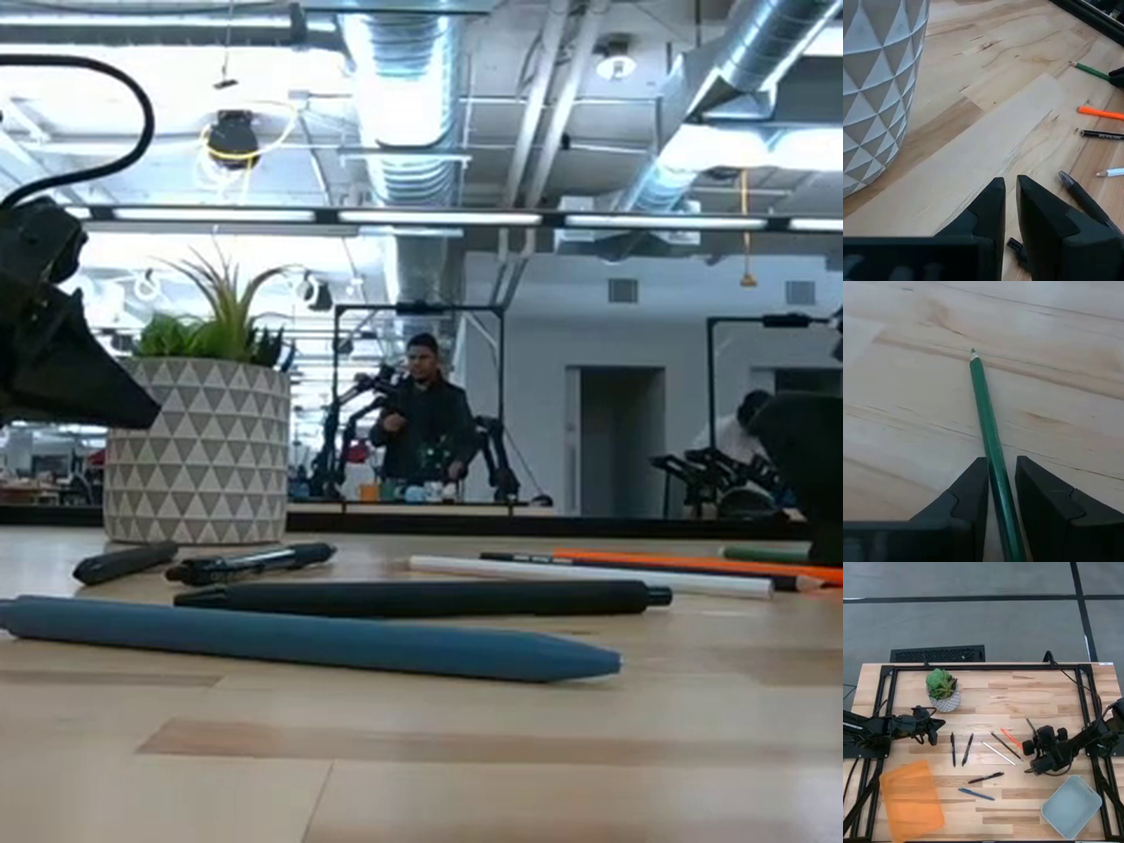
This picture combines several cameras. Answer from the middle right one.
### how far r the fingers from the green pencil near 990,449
Around 8 mm

